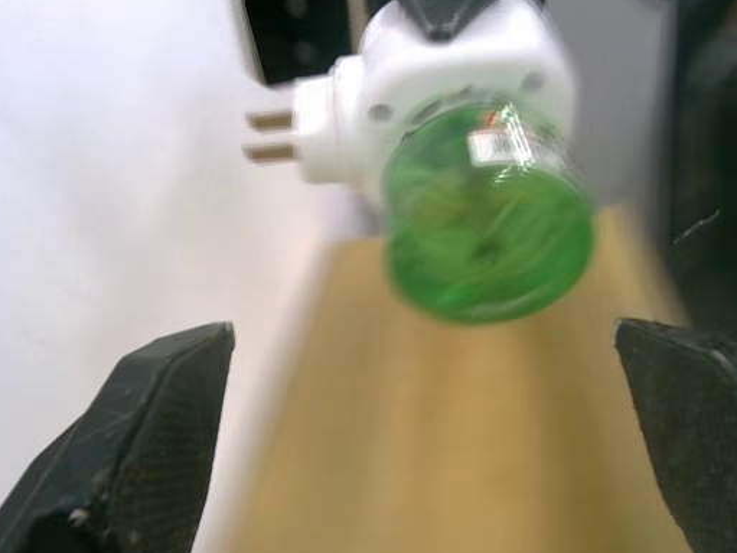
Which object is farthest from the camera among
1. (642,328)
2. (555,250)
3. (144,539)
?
(555,250)

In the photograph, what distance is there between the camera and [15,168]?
0.244m

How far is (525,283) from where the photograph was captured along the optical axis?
132 mm

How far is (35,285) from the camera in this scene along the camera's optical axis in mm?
245

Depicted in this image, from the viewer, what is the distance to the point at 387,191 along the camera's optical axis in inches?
5.56

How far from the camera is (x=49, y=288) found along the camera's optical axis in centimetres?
25.3

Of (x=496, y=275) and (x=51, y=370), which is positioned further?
(x=51, y=370)

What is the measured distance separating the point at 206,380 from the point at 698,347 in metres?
0.072

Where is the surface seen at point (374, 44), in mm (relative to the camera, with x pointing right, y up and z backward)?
(1, 62, -154)

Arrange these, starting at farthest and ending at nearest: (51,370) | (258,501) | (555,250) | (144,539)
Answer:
(258,501) → (51,370) → (555,250) → (144,539)

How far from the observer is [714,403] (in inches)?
2.86

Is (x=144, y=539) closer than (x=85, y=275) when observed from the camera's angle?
Yes

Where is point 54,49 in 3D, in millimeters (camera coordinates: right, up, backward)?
(-151, 108, -274)

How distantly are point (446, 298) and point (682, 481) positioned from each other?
67 mm

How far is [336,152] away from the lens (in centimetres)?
16.1

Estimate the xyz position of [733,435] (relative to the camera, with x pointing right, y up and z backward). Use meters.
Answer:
(0.046, -0.020, -0.069)

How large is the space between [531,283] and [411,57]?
0.061 m

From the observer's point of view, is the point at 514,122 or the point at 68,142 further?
the point at 68,142

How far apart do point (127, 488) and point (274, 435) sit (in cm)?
33.9

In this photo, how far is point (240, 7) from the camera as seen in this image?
22.4 cm

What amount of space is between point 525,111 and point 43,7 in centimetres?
24.8

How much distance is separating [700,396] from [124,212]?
297mm

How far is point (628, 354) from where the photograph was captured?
9.7 centimetres
